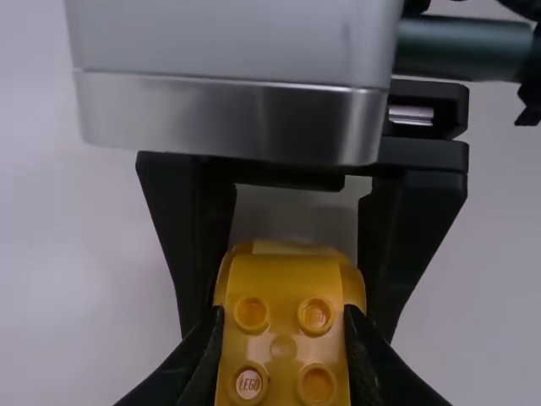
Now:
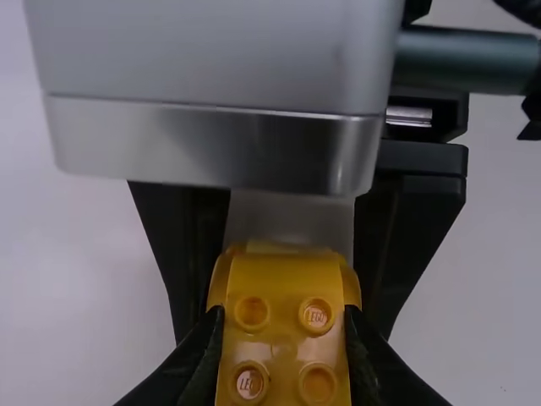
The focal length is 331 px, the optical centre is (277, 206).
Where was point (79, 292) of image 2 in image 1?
[84, 317]
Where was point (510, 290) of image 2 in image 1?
[526, 309]
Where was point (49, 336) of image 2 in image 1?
[53, 364]
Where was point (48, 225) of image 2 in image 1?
[53, 248]
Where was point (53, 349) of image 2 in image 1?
[57, 379]
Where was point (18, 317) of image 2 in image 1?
[21, 345]
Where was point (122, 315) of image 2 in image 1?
[128, 341]
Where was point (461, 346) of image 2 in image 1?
[480, 369]
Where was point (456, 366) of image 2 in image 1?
[476, 390]
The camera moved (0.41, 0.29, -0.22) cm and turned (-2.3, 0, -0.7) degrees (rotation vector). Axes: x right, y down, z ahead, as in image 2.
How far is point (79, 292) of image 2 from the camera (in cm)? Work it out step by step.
In image 1: (84, 317)
Lens distortion: small
Corrected for the turn = (84, 317) rotated by (2.3, 0, 0.7) degrees = (85, 300)
Disparity in y = 300 - 292 = 8 px, too small to triangulate
Depth by eye ~ 14.1 cm
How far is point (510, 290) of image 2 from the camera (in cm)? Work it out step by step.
In image 1: (526, 309)
Lens distortion: small
Corrected for the turn = (526, 309) rotated by (2.3, 0, 0.7) degrees = (522, 298)
Disparity in x = 522 - 510 = 12 px
Pixels from centre = 522 - 277 = 245 px
Depth = (focal length * move right - pixels from centre * move ahead) / disparity = (331 * 0.41 - 245 * (-0.22)) / 12 = (135.71 - (-53.9)) / 12 = 189.61 / 12 = 15.8 cm
